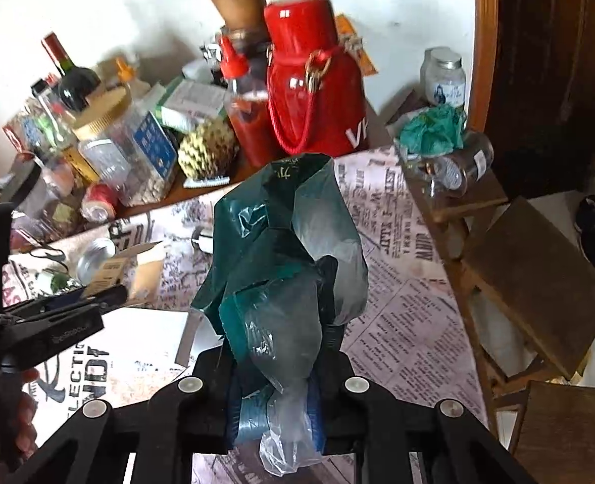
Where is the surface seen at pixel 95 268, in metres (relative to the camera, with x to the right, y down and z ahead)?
(-0.267, 0.035, 0.351)

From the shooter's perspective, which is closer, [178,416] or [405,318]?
[178,416]

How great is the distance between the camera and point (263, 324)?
0.084 meters

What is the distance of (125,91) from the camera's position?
32.3 cm

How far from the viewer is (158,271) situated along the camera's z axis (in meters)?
0.292

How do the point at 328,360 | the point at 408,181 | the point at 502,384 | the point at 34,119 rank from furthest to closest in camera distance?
the point at 502,384 → the point at 34,119 → the point at 408,181 → the point at 328,360

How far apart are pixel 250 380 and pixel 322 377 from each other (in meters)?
0.023

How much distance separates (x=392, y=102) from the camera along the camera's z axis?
679 mm

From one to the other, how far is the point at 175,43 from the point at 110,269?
0.490 metres

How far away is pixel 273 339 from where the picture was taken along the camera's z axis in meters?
0.084

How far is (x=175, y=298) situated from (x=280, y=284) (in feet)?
0.873

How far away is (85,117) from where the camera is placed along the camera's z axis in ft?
1.038

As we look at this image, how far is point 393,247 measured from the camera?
0.296 metres

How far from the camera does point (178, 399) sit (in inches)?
2.66

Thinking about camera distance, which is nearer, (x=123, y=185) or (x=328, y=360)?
(x=328, y=360)

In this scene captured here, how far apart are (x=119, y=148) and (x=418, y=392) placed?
0.421 metres

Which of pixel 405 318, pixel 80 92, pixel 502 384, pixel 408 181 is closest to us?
pixel 405 318

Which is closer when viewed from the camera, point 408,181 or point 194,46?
point 408,181

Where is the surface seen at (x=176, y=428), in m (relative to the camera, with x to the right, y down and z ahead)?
(-0.026, 0.042, 0.057)

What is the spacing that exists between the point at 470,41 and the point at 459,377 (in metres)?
0.716

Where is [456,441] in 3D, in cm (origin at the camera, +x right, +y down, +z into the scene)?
(3.9, 4.6, 5.5)

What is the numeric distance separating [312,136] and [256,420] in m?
0.266

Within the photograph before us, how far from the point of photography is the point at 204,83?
0.453 metres
